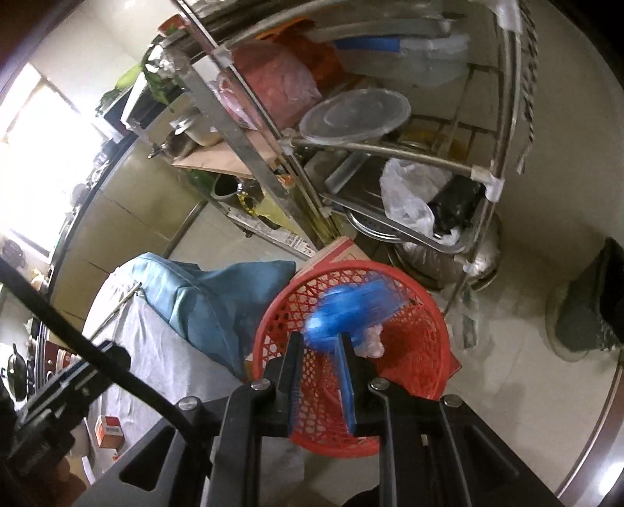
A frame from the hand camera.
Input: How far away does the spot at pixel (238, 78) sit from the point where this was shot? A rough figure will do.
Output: Depth: 9 inches.
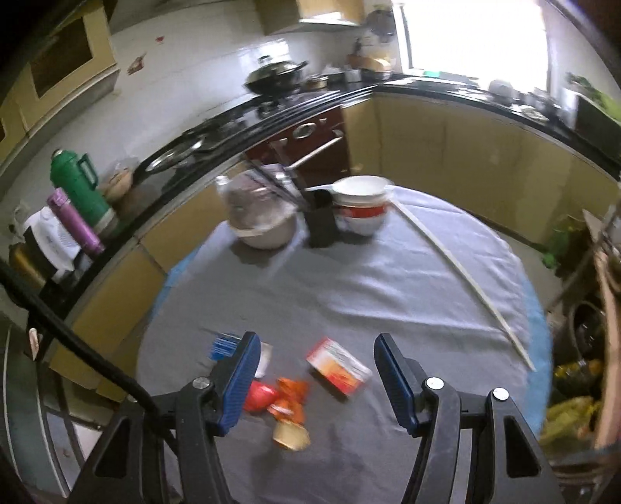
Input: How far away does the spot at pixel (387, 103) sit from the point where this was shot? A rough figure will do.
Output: Depth: 43 inches.
